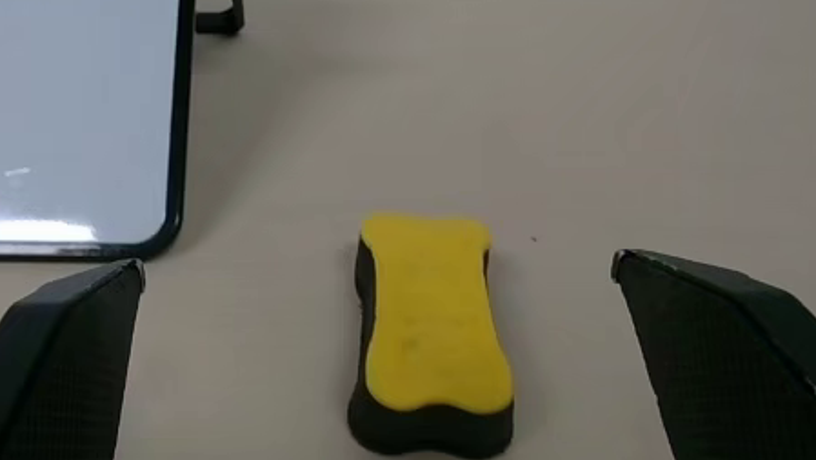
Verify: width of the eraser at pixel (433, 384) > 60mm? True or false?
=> False
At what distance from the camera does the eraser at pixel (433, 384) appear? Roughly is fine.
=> 169mm
